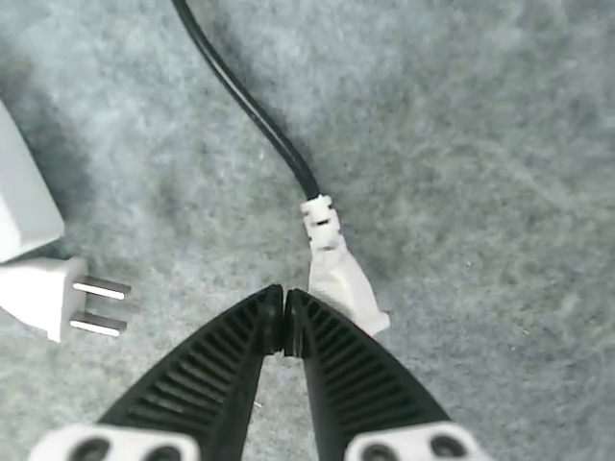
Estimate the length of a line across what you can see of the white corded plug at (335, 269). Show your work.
Real size ≈ 1.5 cm
Edges: (308, 283), (356, 260)
Size in the image = √((356 − 308)² + (283 − 260)²) = 53 px
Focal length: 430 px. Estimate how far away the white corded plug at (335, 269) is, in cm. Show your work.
Depth = focal length × real size / size in the image = 430 × 1.5 / 53 = 12.2 cm
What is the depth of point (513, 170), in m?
0.119
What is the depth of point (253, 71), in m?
0.113
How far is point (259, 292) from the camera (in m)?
0.119
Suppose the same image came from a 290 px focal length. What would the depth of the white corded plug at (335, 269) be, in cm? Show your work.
Depth = focal length × real size / size in the image = 290 × 1.5 / 53 = 8.2 cm
